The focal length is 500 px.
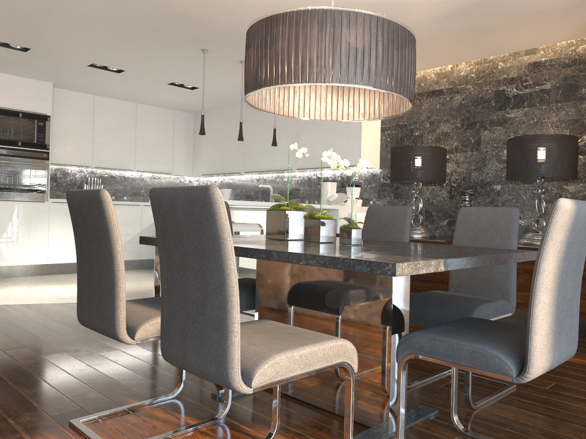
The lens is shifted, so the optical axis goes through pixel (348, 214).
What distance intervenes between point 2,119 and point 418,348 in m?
6.45

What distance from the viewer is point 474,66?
5.29m

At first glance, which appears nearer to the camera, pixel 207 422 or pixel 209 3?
pixel 207 422

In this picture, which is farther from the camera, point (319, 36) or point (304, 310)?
point (304, 310)

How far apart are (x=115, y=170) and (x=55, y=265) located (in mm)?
1630

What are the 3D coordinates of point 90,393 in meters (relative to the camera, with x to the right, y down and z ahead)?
(-1.24, 0.86, 2.42)

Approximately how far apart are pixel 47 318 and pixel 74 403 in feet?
6.81

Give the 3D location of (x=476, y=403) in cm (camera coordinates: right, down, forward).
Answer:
(61, 90, 239)

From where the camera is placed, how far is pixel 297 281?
2.41m

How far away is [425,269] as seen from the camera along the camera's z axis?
5.13 ft

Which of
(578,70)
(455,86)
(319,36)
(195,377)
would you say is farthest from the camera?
(455,86)

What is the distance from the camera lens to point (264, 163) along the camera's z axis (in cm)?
705

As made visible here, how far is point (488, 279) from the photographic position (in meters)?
2.75

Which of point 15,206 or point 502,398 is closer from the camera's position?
point 502,398

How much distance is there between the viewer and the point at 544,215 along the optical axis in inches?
188

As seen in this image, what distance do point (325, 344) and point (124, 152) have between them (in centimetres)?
685

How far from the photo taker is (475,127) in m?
5.27

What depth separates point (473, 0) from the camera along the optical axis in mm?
3704

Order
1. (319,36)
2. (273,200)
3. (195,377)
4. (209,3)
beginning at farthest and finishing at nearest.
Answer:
(273,200), (209,3), (195,377), (319,36)

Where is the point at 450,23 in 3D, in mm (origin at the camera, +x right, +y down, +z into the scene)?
(843, -1576, 4143)

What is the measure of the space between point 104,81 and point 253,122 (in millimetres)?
1960

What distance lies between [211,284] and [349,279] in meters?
0.89

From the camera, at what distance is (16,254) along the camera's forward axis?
626 cm
